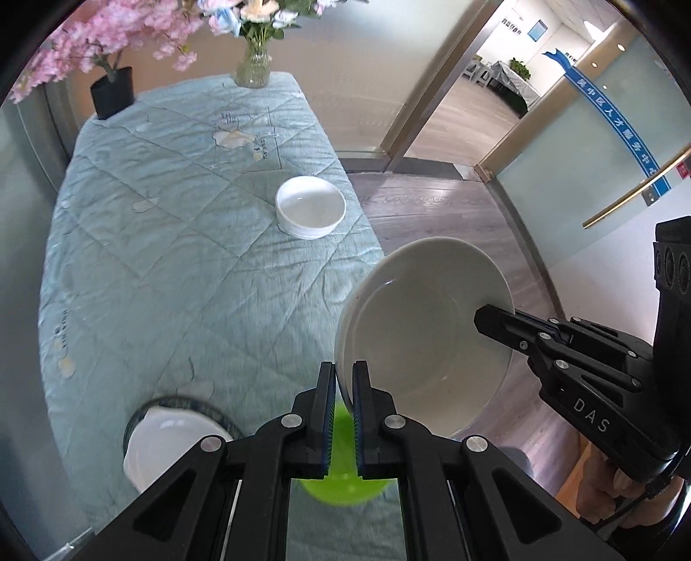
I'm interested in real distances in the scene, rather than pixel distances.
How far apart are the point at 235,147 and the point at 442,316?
466 mm

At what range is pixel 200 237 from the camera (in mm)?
332

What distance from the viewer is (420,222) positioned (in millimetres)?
1152

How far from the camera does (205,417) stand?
0.26m

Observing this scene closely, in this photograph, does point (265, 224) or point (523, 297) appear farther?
point (523, 297)

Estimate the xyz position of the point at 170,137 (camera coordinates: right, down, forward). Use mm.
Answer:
(-346, -319, 364)

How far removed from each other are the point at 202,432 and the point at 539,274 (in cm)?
188.4

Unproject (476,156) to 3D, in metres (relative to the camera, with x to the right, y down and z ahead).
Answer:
(0.985, -1.079, 1.625)

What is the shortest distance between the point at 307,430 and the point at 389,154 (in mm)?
1269

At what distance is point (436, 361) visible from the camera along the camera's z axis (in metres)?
0.15

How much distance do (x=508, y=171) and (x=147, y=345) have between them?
200.1 cm

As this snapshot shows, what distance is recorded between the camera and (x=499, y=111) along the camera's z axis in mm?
2579

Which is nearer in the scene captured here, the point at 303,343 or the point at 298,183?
the point at 303,343

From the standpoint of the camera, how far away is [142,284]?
284 millimetres

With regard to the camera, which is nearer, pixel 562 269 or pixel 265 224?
pixel 265 224

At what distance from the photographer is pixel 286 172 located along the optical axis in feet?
1.36

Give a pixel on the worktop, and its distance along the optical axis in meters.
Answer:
(172, 259), 0.309 meters

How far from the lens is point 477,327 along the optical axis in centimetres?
13.7
